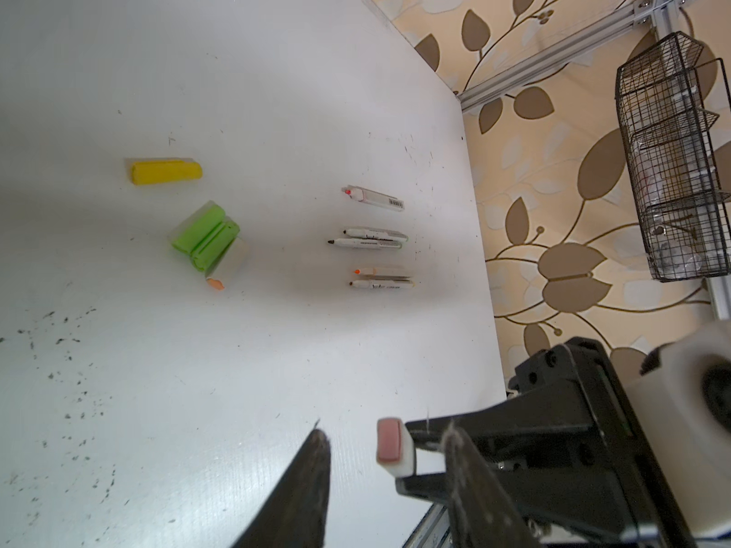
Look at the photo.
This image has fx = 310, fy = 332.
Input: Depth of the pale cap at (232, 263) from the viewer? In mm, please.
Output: Around 242 mm
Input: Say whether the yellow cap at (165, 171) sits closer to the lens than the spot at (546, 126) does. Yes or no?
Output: Yes
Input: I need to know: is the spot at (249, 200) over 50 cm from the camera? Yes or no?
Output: No
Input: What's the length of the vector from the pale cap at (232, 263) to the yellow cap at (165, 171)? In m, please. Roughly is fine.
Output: Around 0.07 m
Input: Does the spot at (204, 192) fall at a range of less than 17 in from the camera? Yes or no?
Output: Yes
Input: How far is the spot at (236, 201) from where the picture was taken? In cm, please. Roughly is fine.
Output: Around 26 cm
